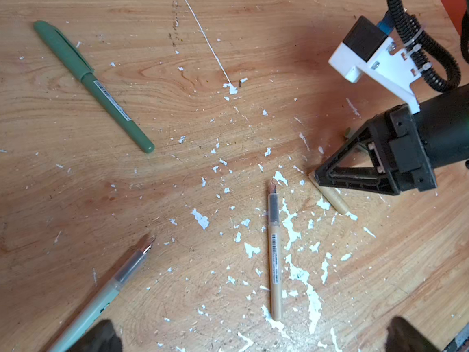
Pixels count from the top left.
Suppose the dark green pen near (53,37) is to be moved into the tan pen near (272,184)'s column of the photo. Is the needed shift toward the left? -> No
Scanning the image like a line of Arabic text, which would you come to first, the tan pen near (272,184) or the dark green pen near (53,37)? -> The tan pen
In pixel coordinates where y counts downward from the top row, which of the tan pen near (272,184) or the dark green pen near (53,37) has the smaller y value? -> The dark green pen
